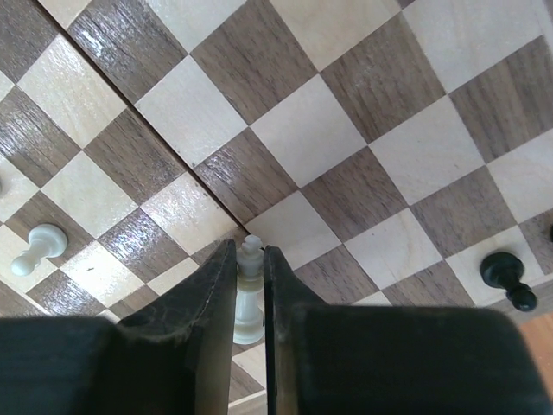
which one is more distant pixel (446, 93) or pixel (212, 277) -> Looking at pixel (446, 93) and pixel (212, 277), the one further back is pixel (446, 93).
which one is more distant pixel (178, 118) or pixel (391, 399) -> Looking at pixel (178, 118) and pixel (391, 399), the one further back is pixel (178, 118).
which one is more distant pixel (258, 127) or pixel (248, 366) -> Looking at pixel (258, 127) and pixel (248, 366), the one further back is pixel (248, 366).
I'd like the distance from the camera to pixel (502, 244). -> The camera sees pixel (502, 244) at a depth of 5.9 inches.
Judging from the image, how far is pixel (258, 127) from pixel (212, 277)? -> In the real scene, pixel (258, 127) and pixel (212, 277) are separated by 2.2 inches, point to point.
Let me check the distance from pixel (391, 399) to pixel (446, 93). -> The distance from pixel (391, 399) to pixel (446, 93) is 4.5 inches.
